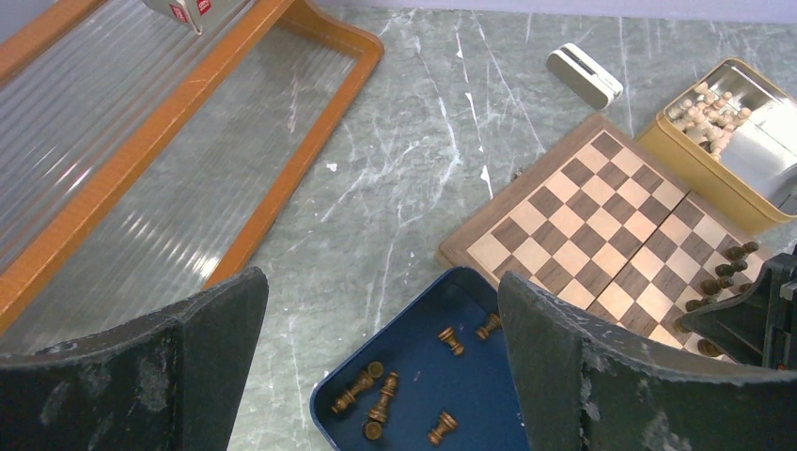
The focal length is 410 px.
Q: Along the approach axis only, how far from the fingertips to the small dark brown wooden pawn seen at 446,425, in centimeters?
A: 0.9 centimeters
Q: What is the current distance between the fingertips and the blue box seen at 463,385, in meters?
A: 0.270 meters
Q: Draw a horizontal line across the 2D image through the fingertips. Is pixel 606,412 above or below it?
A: below
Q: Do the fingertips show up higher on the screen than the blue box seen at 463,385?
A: yes
